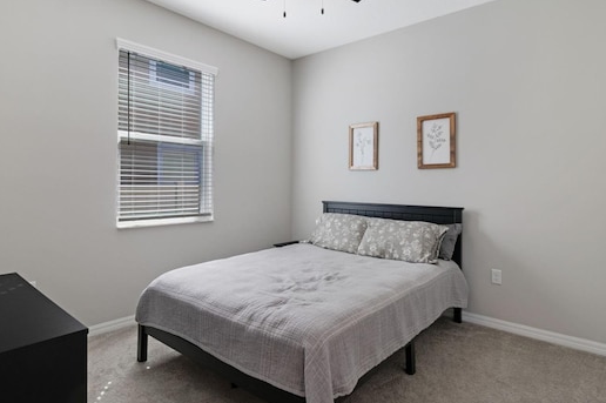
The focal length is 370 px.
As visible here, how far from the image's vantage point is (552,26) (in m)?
2.73

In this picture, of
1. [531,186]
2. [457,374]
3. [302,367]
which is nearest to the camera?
[302,367]

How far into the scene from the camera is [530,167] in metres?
2.86

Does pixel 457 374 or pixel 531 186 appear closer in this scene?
pixel 457 374

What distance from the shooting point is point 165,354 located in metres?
2.63

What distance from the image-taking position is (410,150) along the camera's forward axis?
11.6ft

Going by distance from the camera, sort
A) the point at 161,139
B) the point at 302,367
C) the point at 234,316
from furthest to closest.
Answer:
the point at 161,139
the point at 234,316
the point at 302,367

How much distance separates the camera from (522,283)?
293 cm

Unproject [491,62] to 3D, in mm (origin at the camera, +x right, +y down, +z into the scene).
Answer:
(1600, -1177, 3030)

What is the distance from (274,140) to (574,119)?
2.93 m

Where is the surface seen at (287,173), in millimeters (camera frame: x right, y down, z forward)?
(-193, -356, 4583)

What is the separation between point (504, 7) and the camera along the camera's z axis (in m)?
2.95

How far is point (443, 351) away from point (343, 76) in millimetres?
2906

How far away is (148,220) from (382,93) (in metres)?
2.57

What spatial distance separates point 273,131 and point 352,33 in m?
1.40

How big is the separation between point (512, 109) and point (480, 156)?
1.46 feet

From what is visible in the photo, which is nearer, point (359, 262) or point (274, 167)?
point (359, 262)

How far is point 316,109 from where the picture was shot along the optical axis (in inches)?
171

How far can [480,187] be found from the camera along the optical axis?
312 cm

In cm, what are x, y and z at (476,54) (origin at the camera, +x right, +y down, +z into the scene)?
(151, -128, 311)

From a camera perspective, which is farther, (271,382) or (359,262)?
(359,262)

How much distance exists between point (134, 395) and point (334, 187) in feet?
9.02

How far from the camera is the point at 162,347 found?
8.97ft
